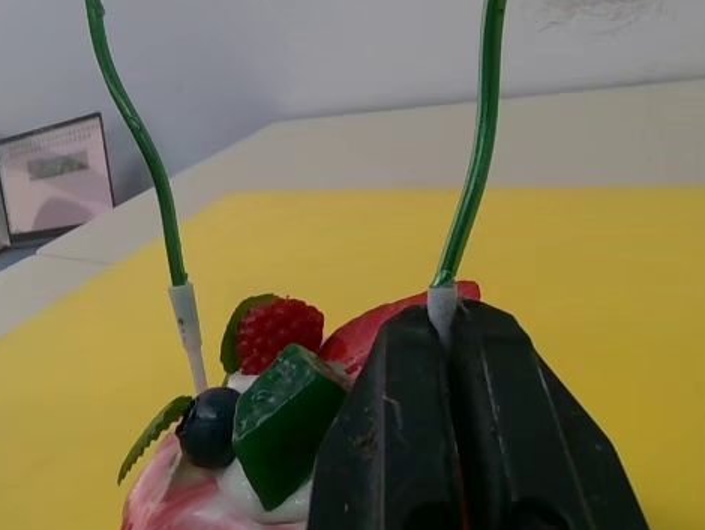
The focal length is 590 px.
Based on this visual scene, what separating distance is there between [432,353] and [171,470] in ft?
0.250

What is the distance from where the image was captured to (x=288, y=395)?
0.344 ft

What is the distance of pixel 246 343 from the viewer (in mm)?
131

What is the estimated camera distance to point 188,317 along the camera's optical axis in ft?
0.464

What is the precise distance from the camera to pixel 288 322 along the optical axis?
0.133 meters

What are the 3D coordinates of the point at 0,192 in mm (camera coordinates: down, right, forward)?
(-145, -708, 1221)

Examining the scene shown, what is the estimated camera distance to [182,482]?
124 millimetres

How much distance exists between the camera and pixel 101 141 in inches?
38.91

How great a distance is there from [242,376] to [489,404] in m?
0.076

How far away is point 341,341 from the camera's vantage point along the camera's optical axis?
0.129m

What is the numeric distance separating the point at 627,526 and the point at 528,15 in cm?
58.2

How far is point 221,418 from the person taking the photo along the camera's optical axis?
0.119 m

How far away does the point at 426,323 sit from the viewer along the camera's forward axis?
8.5cm

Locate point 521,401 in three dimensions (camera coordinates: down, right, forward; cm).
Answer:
(1.6, 2.0, 6.7)

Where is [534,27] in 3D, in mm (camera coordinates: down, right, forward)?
(-229, 176, 556)
